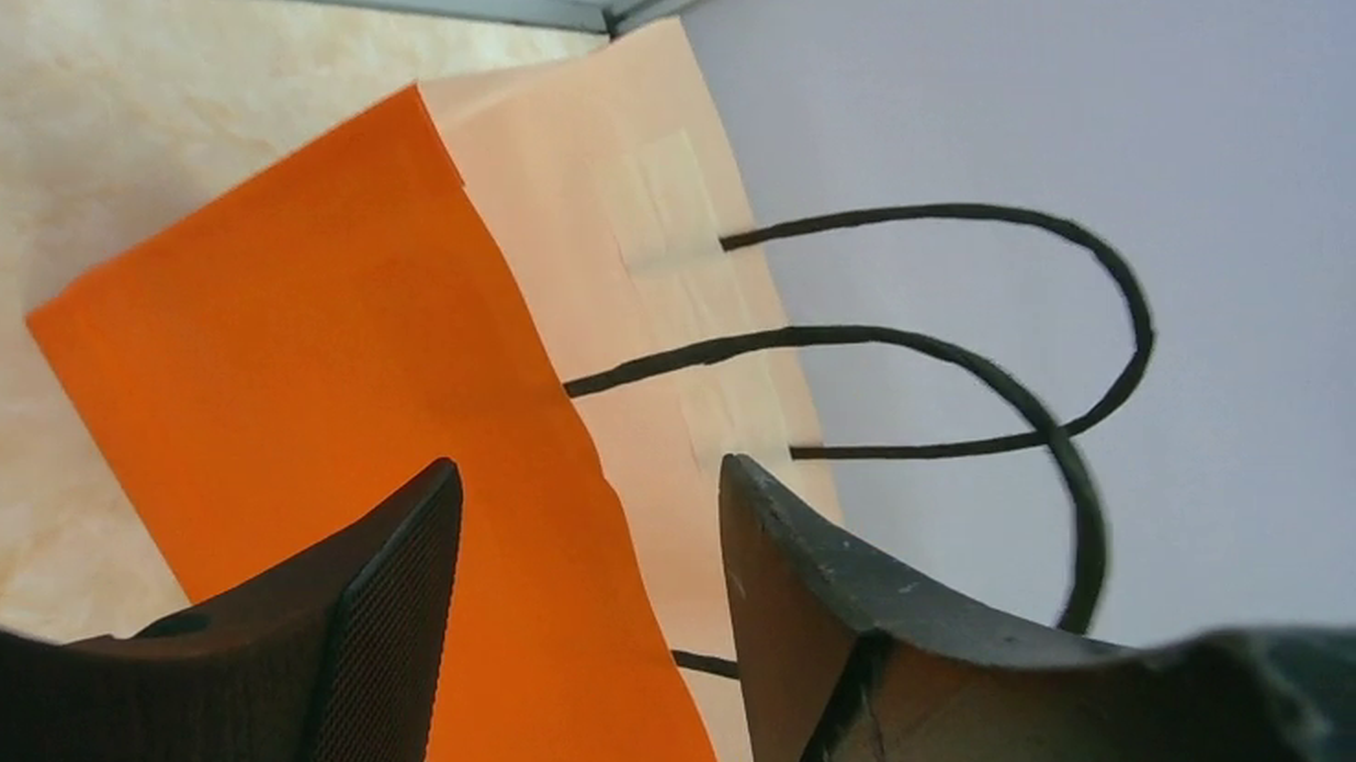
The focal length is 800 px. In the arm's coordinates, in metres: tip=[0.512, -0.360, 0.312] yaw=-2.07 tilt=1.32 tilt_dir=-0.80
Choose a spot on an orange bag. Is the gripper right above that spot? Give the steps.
Orange bag: pixel (298, 351)
Where the gripper would land: (76, 553)
Offset right in the picture ≈ -0.002 m
Offset up in the picture ≈ 0.050 m
Picture right, in the arm's axes = (cos(yaw), sin(yaw)) = (cos(-2.07), sin(-2.07)) = (-0.479, -0.878)
Picture up, in the arm's axes = (-sin(yaw), cos(yaw)) = (0.878, -0.479)
Move = offset right × picture right + offset up × picture up = -0.002 × (-0.479, -0.878) + 0.050 × (0.878, -0.479) = (0.045, -0.022) m
New position = tip + move = (0.512, -0.360) + (0.045, -0.022) = (0.557, -0.382) m
Distance to move = √(0.045² + (-0.022)²) = 0.050 m
Lined up (within 0.02 m)? 0.050 ≥ 0.02, so no
